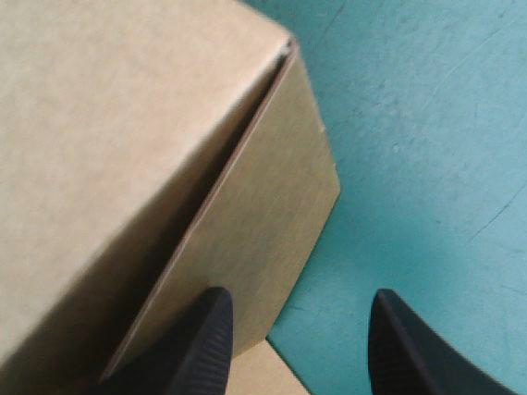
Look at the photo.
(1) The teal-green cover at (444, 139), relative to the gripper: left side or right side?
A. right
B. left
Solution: A. right
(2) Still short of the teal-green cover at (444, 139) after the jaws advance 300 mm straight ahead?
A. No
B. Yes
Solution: A. No
